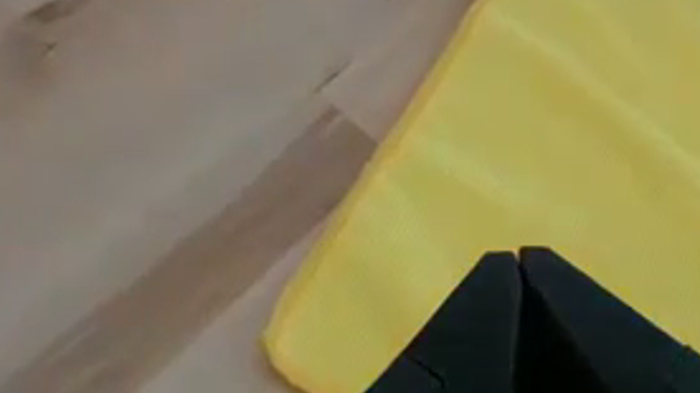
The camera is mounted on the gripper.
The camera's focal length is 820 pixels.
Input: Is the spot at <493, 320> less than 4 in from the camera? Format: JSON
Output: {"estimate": true}
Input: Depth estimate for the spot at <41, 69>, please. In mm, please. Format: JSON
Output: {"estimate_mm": 299}
